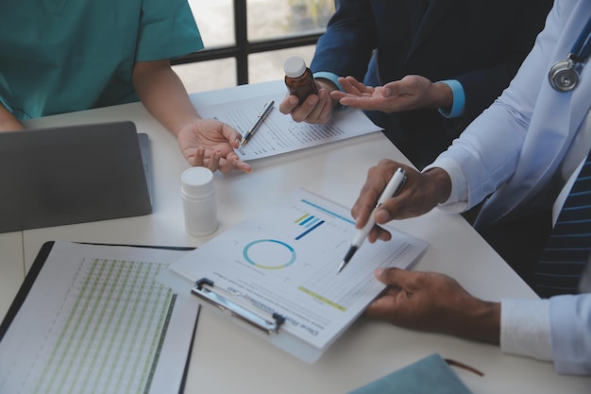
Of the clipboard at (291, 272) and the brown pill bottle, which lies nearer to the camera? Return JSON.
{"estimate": "clipboard"}
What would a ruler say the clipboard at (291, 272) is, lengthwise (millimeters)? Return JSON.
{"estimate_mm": 312}
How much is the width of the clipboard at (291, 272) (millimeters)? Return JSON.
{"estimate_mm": 192}
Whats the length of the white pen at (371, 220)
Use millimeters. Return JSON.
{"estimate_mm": 154}
